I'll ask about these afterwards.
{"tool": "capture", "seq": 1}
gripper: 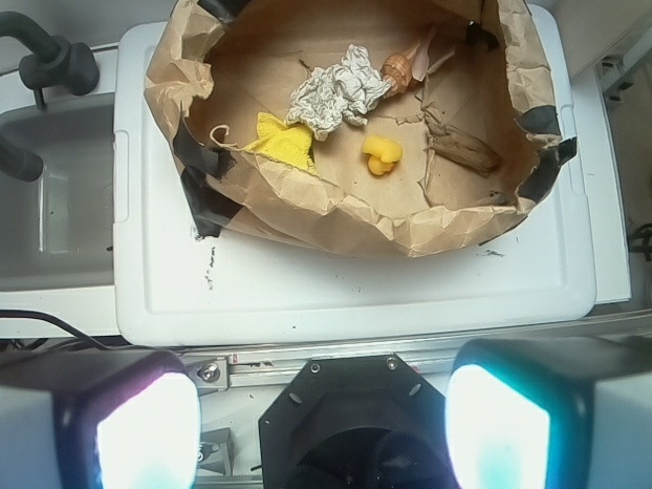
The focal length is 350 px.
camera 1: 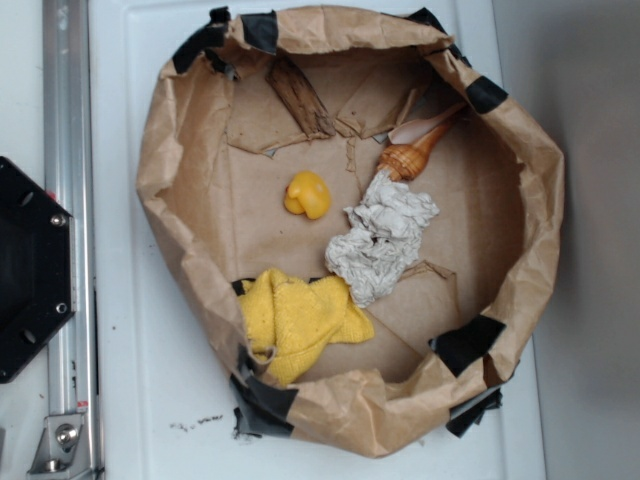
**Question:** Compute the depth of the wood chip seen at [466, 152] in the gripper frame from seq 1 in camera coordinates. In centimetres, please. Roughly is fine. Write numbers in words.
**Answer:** Twenty-nine centimetres.

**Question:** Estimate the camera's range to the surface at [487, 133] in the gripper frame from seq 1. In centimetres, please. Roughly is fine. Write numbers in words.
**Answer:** Thirty centimetres.

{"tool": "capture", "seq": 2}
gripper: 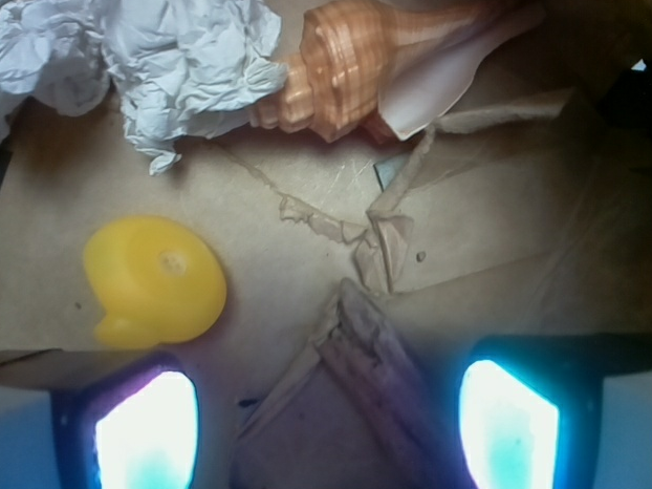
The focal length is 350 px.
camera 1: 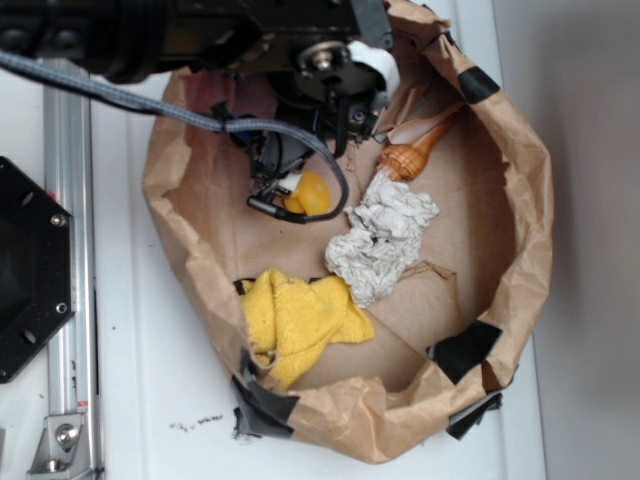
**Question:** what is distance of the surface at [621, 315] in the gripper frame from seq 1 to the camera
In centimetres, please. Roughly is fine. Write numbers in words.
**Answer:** Thirty-one centimetres.

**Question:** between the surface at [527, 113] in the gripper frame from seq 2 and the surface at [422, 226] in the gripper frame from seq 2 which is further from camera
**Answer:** The surface at [422, 226] in the gripper frame from seq 2.

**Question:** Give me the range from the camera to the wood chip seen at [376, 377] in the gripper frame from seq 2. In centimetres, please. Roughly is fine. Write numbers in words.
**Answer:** Eight centimetres.

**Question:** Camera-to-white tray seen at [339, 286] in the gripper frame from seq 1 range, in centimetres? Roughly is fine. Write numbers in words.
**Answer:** Thirty centimetres.

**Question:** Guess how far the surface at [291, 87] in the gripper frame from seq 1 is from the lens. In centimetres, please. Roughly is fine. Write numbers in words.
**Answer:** Thirty-one centimetres.

